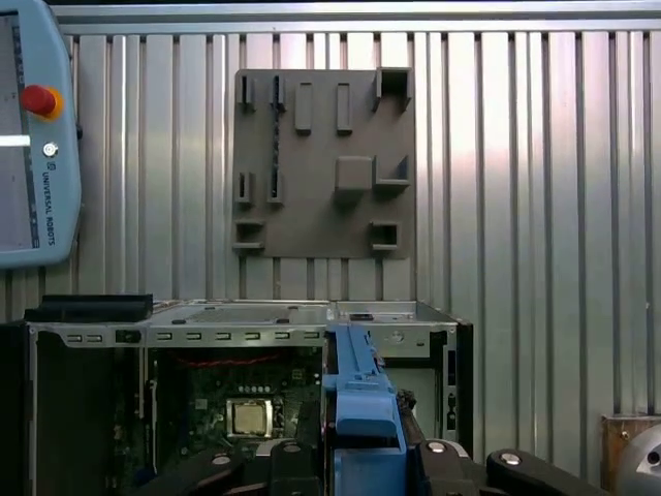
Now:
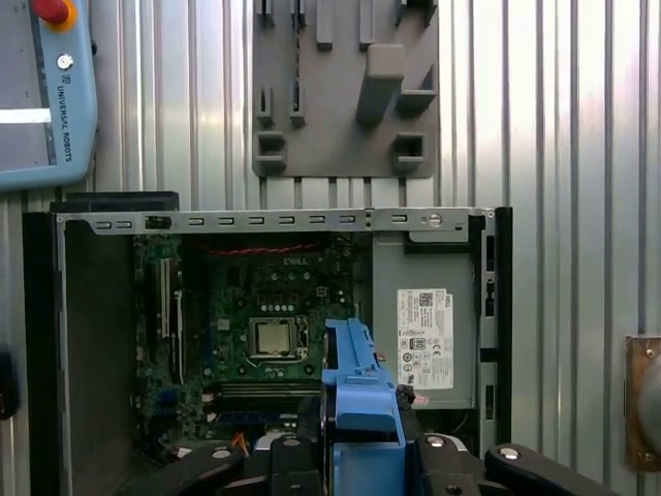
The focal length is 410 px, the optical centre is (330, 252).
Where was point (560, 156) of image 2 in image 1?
[535, 237]
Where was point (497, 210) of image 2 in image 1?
[458, 326]
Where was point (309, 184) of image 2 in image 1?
[287, 264]
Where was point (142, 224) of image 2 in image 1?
[112, 338]
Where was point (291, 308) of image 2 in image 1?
[268, 389]
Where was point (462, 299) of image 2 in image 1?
[426, 408]
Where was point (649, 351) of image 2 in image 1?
[624, 433]
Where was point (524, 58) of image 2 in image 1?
[498, 142]
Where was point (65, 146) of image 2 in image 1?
[48, 230]
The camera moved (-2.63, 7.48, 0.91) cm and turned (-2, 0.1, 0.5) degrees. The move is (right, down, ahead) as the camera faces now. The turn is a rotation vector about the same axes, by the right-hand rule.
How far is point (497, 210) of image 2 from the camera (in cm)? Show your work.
In image 1: (458, 326)
Lens distortion: small
With the camera's turn undone = (458, 326) rotated by (2, -0.1, -0.5) degrees = (457, 310)
Disparity in y = 310 - 210 = 100 px
Pixels from centre = 310 - 252 = 58 px
Depth = (focal length × move down - pixels from centre × move ahead) / disparity = (410 × 7.48 - 58 × 0.91) / 100 = (3066.8 - 52.78) / 100 = 3014.02 / 100 = 30.1 cm
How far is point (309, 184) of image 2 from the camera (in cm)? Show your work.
In image 1: (287, 264)
Lens distortion: small
With the camera's turn undone = (287, 264) rotated by (2, -0.1, -0.5) degrees = (286, 250)
Disparity in y = 250 - 184 = 66 px
Pixels from centre = 250 - 252 = -2 px
Depth = (focal length × move down - pixels from centre × move ahead) / disparity = (410 × 7.48 - (-2) × 0.91) / 66 = (3066.8 - (-1.82)) / 66 = 3068.62 / 66 = 46.5 cm
